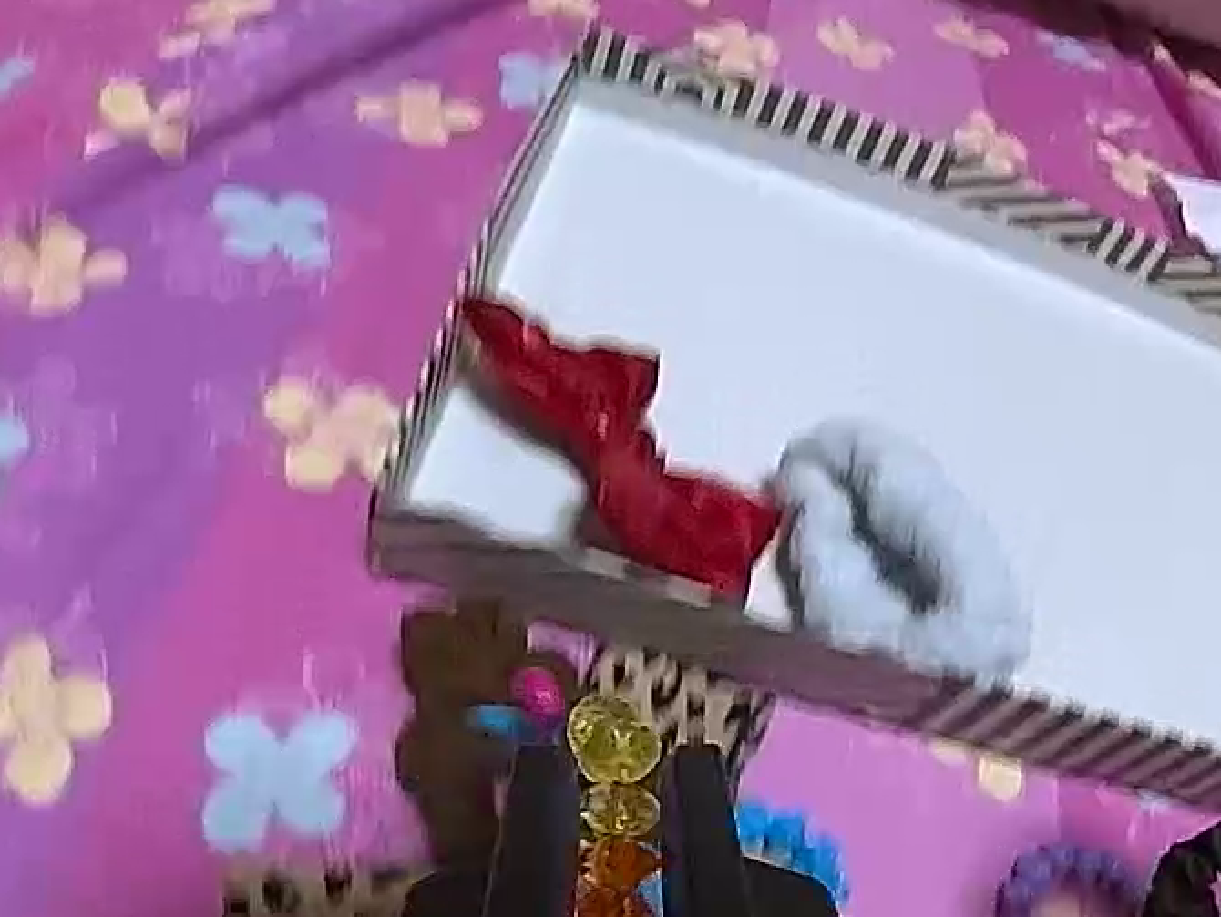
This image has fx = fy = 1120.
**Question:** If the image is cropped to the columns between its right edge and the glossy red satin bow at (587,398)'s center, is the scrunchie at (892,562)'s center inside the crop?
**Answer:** yes

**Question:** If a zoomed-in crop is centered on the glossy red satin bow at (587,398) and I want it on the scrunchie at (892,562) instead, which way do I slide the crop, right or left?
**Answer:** right

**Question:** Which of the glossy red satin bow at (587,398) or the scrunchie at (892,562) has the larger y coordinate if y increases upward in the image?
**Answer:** the glossy red satin bow

